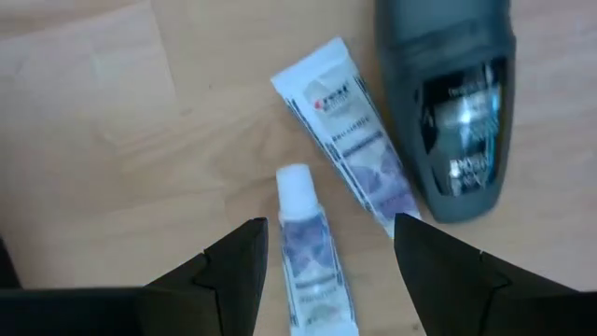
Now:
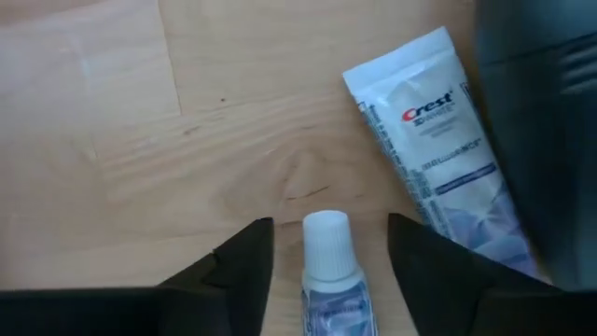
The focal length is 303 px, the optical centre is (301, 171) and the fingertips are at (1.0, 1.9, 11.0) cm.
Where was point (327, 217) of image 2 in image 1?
[293, 169]
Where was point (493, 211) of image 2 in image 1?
[384, 164]
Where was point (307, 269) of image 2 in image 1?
[281, 207]
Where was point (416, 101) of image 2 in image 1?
[324, 93]
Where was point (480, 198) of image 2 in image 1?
[373, 156]
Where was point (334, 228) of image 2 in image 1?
[298, 174]
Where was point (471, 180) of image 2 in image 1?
[365, 144]
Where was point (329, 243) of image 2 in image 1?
[297, 187]
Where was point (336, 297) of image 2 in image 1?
[303, 224]
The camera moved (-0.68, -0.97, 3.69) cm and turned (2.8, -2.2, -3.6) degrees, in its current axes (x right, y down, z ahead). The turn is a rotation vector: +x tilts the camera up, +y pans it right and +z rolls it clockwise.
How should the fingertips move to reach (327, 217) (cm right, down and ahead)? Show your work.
In image 1: (293, 169)
Lens distortion: small
Corrected for the turn = (293, 169) rotated by (-2.8, 2.2, 3.6) degrees = (304, 184)
Shift in y = 184 - 217 = -33 px
Pixels from centre = 184 - 171 = 13 px
Depth = (focal length * move down - pixels from centre * move ahead) / shift = (303 * (-0.97) - 13 * 3.69) / (-33) = (-293.91 - 47.97) / (-33) = -341.88 / (-33) = 10.4 cm
Right of the camera = (x - centre x) * depth / focal length = (327 - 301) * 10.4 / 303 = 0.9 cm
Down from the camera = (y - centre y) * depth / focal length = (217 - 171) * 10.4 / 303 = 1.6 cm
Offset = (right, down, depth) - fingertips = (0.9, 1.6, 10.4) - (1.0, 1.9, 11.0) = (-0.1, -0.3, -0.6) cm
Would closing now pinch that exact spot? yes
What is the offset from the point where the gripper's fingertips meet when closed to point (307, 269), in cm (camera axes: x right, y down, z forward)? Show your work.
In image 1: (281, 207)
Lens distortion: small
Corrected for the turn = (281, 207) rotated by (-2.8, 2.2, 3.6) degrees = (290, 221)
Shift in y = 221 - 269 = -48 px
Pixels from centre = 221 - 171 = 50 px
Depth = (focal length * move down - pixels from centre * move ahead) / shift = (303 * (-0.97) - 50 * 3.69) / (-48) = (-293.91 - 184.5) / (-48) = -478.41 / (-48) = 10.0 cm
Right of the camera = (x - centre x) * depth / focal length = (307 - 301) * 10.0 / 303 = 0.2 cm
Down from the camera = (y - centre y) * depth / focal length = (269 - 171) * 10.0 / 303 = 3.2 cm
Offset = (right, down, depth) - fingertips = (0.2, 3.2, 10.0) - (1.0, 1.9, 11.0) = (-0.8, 1.3, -1.0) cm
Would closing now pinch that exact spot? yes
